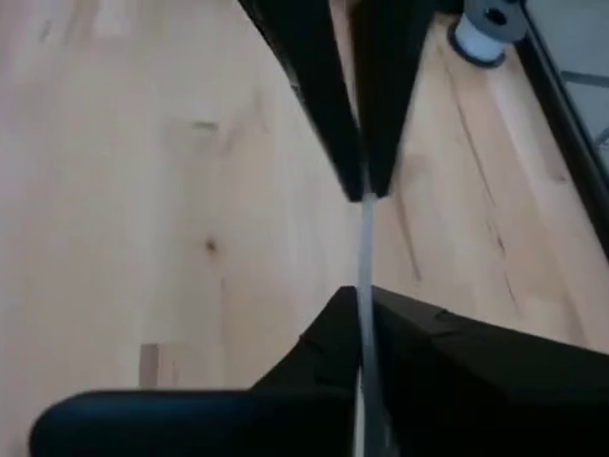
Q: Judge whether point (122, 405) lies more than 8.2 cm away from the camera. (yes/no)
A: no
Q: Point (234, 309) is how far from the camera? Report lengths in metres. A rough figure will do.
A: approximately 0.24 m
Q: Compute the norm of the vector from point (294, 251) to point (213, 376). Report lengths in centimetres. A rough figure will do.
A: approximately 9 cm
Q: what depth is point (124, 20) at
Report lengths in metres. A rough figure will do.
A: approximately 0.32 m
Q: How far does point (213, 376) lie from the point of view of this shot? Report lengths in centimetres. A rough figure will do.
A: approximately 22 cm
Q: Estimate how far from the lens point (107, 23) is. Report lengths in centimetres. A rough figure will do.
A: approximately 31 cm
